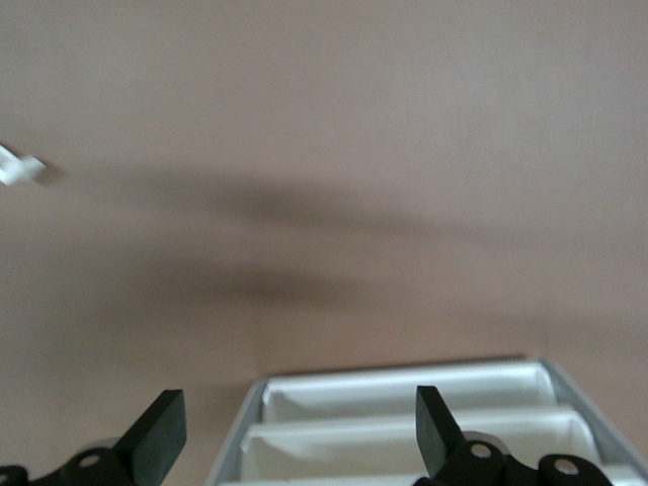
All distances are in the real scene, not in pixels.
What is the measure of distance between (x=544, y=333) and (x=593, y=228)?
0.340ft

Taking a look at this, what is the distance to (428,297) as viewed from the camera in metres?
0.360

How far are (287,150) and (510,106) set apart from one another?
18.5cm

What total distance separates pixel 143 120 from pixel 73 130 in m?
0.065

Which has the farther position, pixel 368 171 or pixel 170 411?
pixel 368 171

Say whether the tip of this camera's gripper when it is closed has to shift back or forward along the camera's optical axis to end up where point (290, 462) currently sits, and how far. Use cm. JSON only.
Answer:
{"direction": "forward", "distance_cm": 14.3}

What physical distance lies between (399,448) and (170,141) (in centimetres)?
31.3

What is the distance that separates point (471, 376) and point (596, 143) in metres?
0.223

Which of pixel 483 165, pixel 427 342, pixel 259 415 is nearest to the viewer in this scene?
pixel 483 165

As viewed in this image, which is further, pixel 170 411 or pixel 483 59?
pixel 483 59

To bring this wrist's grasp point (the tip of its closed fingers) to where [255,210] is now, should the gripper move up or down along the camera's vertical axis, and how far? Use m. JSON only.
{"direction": "up", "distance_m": 0.095}

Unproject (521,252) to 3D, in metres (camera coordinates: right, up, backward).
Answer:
(0.171, -0.005, -0.343)

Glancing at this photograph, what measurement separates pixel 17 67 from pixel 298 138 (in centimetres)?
24.6

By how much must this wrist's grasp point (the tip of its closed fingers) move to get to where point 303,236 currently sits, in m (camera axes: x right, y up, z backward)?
(-0.011, 0.072, -0.189)

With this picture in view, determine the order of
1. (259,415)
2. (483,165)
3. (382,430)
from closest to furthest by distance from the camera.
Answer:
(382,430), (483,165), (259,415)

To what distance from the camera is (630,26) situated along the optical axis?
0.959ft

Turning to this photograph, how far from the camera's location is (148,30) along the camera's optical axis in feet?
1.037

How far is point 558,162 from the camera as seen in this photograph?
321 mm

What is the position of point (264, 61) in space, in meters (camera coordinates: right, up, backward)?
(-0.050, 0.151, -0.316)

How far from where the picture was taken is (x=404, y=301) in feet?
1.190

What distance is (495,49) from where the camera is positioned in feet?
0.992

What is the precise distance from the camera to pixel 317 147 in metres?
0.332

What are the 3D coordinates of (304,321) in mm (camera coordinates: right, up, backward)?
(-22, -71, -376)

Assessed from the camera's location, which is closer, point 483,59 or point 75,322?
point 483,59

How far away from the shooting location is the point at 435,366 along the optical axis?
14.74 inches

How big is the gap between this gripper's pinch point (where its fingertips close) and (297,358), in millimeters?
229

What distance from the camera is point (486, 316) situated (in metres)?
0.361
